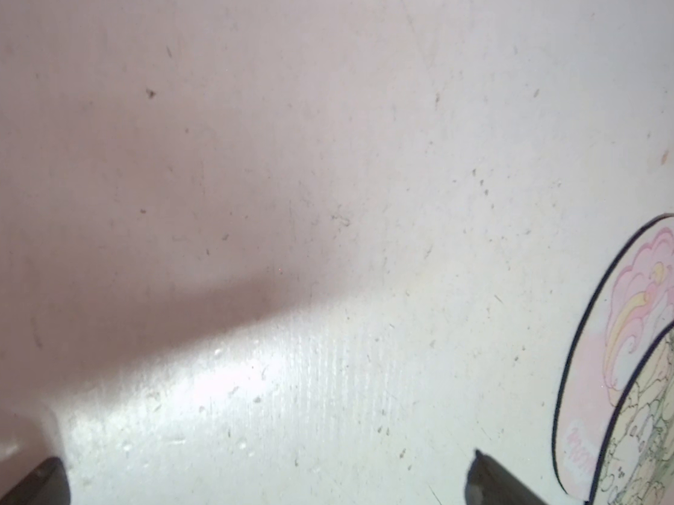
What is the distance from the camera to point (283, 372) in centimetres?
12.7

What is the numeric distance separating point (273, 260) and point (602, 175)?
0.604 ft

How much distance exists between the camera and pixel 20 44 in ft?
0.230

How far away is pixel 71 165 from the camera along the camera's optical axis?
0.261 ft

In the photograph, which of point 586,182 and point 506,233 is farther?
point 586,182

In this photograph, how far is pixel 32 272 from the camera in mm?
78

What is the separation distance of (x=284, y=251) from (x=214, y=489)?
72 mm

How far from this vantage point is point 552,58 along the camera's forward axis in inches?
7.09

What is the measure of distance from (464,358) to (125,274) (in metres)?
0.146

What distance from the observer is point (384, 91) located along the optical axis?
130 millimetres

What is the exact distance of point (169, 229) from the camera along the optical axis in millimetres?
96

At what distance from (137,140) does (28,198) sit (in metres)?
0.026

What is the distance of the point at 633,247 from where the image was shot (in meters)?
0.261

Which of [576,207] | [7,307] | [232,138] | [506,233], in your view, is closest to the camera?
[7,307]

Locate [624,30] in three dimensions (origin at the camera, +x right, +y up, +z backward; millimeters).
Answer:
(125, 93, -209)

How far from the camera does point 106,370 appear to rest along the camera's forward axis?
0.092 m

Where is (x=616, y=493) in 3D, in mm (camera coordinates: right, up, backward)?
(190, -159, -326)

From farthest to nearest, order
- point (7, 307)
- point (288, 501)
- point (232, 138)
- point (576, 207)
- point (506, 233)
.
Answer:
1. point (576, 207)
2. point (506, 233)
3. point (288, 501)
4. point (232, 138)
5. point (7, 307)

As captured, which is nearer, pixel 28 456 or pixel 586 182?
pixel 28 456

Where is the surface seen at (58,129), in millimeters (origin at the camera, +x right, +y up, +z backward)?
(-60, 25, -77)

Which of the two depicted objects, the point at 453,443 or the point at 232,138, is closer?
the point at 232,138

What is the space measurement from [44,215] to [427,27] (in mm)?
123
